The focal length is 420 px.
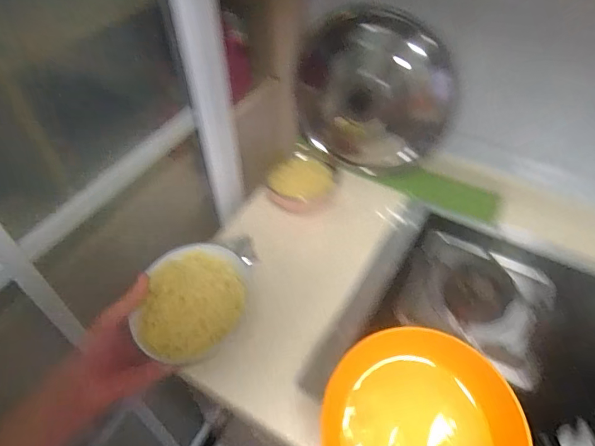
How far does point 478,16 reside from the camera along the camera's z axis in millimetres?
748

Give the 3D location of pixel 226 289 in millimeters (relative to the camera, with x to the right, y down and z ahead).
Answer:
(-72, 66, 438)

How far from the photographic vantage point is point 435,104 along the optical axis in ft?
2.879

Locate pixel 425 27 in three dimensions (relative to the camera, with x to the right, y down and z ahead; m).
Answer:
(0.246, -0.379, 0.784)

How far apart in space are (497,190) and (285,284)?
1.638ft

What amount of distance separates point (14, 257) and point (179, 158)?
0.320m

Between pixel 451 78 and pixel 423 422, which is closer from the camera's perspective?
pixel 423 422

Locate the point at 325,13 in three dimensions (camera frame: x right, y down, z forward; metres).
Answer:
(0.059, -0.435, 0.840)

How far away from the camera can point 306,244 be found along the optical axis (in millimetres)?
815

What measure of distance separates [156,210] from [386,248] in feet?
1.408

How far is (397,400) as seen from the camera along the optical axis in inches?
16.30

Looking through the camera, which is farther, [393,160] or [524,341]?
[393,160]

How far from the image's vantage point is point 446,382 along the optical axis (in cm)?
41.0

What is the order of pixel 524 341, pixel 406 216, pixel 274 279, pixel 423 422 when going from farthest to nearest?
pixel 406 216 > pixel 274 279 > pixel 524 341 > pixel 423 422

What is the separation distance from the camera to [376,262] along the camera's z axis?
80.1 centimetres

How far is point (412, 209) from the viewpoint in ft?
2.833

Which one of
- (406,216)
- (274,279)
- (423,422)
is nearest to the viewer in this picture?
(423,422)

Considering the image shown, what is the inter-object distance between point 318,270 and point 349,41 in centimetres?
46.3

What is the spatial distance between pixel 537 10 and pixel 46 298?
89.8 cm

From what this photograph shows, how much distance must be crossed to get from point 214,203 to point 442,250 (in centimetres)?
43.6

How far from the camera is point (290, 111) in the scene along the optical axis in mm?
990

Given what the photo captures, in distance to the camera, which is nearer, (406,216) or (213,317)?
(213,317)

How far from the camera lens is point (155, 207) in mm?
727
